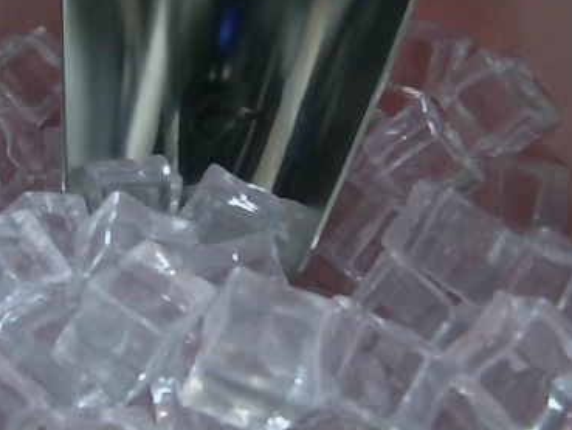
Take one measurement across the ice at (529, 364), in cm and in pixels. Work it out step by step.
Physical size ≈ 2.9 cm
Edge pixels: (482, 419), (568, 321)
Size in the image = √((568 - 482)² + (419 - 321)²) = 130 px
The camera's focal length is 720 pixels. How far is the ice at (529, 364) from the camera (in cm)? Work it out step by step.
Distance = focal length · physical size / size in the image = 720 · 2.9 / 130 = 16.1 cm
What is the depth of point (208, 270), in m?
0.163
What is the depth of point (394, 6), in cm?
19.2
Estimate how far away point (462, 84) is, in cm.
21.8
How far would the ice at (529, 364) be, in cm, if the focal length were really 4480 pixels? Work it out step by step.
Distance = focal length · physical size / size in the image = 4480 · 2.9 / 130 = 99.9 cm
